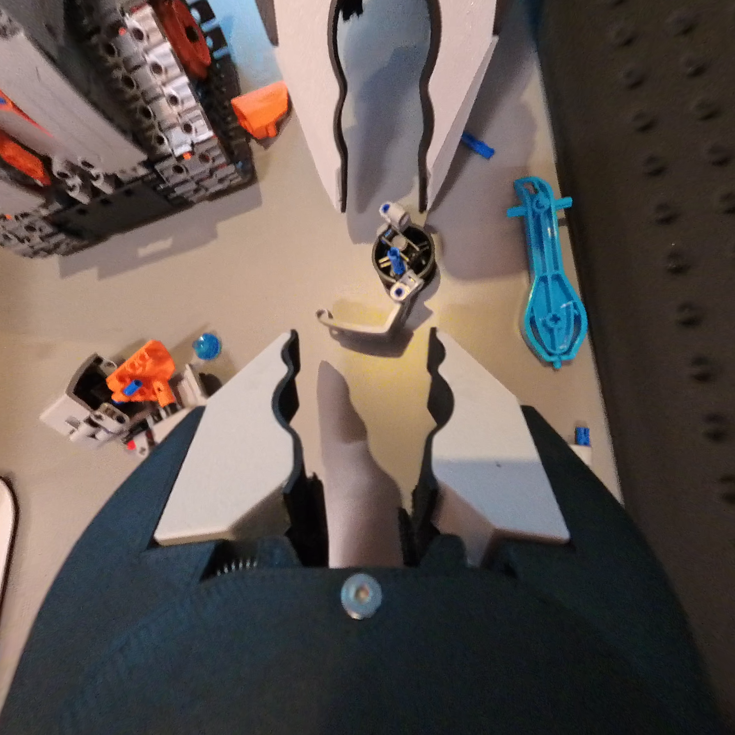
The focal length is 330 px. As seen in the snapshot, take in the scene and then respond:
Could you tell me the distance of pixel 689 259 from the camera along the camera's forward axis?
13.5 cm

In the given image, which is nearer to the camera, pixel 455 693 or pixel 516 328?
pixel 455 693

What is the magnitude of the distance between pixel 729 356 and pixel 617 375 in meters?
0.035

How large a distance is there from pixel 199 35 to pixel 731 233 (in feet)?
0.998

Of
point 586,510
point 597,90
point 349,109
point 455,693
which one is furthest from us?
point 349,109

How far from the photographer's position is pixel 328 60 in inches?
4.72

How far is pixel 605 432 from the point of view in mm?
150

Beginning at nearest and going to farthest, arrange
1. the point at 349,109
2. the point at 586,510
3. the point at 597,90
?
the point at 586,510
the point at 597,90
the point at 349,109

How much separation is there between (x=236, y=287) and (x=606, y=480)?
0.215 metres

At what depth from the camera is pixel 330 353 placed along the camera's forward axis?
181 mm

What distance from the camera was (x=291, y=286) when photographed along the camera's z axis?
19.1cm

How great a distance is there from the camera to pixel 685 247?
135mm

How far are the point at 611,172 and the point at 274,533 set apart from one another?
0.191 meters

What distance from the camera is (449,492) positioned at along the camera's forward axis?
0.068 meters

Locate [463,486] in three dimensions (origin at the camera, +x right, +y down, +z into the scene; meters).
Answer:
(0.020, 0.025, 0.070)

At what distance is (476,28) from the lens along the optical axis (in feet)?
0.371

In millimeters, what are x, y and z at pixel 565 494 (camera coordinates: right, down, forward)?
(40, 26, 68)

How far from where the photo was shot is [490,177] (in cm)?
17.6

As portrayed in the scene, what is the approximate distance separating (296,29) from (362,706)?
0.177 metres

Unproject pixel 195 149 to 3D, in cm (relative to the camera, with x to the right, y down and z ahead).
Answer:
(-8.9, -11.3, 16.9)

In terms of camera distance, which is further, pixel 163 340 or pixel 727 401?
pixel 163 340

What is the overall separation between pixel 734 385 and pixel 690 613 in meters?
0.085

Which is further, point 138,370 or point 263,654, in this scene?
point 138,370
